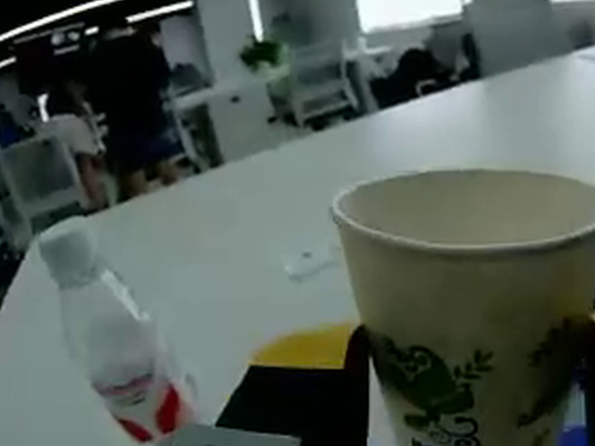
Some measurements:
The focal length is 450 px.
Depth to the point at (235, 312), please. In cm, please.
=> 45.3
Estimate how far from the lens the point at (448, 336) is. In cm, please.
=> 8.5
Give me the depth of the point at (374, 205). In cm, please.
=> 12.4
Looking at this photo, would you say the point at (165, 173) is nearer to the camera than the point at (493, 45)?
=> no
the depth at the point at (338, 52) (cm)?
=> 324.1
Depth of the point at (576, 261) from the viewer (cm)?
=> 7.5
